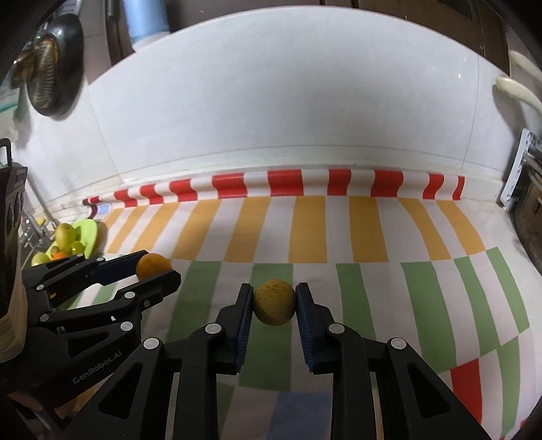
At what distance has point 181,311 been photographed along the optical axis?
0.17 m

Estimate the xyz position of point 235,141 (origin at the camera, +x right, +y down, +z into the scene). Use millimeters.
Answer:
(-50, -119, 249)

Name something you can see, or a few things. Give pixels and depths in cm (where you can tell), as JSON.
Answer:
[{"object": "dull yellow-brown round fruit", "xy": [274, 302], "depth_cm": 10.4}, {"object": "dark pan", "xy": [56, 68]}]

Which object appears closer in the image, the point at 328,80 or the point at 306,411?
the point at 306,411

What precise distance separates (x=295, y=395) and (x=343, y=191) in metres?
0.23

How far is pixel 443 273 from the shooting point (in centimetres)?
15.8

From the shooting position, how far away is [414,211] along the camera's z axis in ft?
0.74

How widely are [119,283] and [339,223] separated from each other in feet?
0.89

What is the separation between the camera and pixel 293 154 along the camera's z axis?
9.92 inches

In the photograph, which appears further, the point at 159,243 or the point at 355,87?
the point at 159,243

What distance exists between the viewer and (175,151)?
0.862 feet

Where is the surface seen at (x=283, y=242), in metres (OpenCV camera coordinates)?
(0.009, 0.010, 0.216)

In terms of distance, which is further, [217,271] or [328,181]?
[328,181]

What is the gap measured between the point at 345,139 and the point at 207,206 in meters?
0.20

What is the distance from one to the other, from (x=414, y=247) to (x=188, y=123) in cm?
31.1

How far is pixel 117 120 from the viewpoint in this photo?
220 millimetres

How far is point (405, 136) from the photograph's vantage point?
0.21 meters

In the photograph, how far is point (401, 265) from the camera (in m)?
0.18
